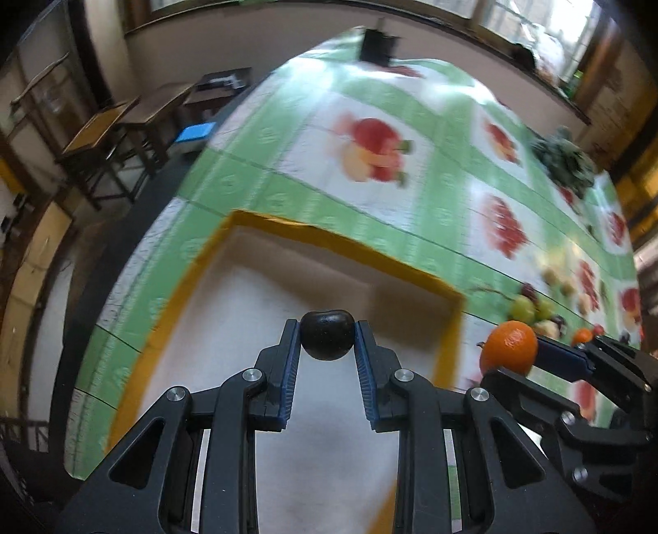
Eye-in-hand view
Query: is the surface at 339,131 behind the surface at 513,404 depth-wise
(yes/no)
Result: yes
Query: Between the surface at 339,131 and the surface at 193,408, what's the distance? Round it. Reply in plain English.
Result: Close to 26 cm.
Query: How far do you reckon the surface at 509,235 is from the surface at 138,322? Round it. Reply in plain English.
Result: About 39 cm.
Query: Any idea how far the surface at 513,404 is from the surface at 309,247? Round it. Reply in plain English.
Result: ~17 cm
Query: what is the distance from camera to the surface at 309,247 minus the distance to the surface at 193,408
Round it. Reply in plain English.
Result: The surface at 309,247 is farther by 13 cm.
Query: Which one's nearer, the surface at 138,322 or the surface at 491,152? Reply in plain English.
Result: The surface at 138,322 is in front.
